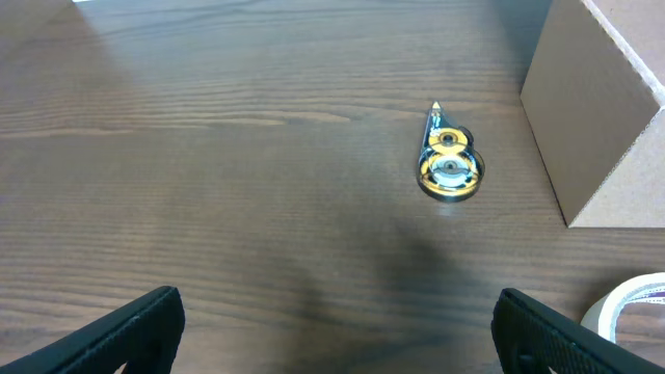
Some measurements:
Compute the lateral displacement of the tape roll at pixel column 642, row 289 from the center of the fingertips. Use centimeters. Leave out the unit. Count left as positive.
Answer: -15.6
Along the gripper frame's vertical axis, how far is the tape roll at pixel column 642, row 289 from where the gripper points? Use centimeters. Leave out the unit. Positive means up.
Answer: -4.8
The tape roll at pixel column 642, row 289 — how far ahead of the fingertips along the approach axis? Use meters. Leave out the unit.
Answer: 0.058
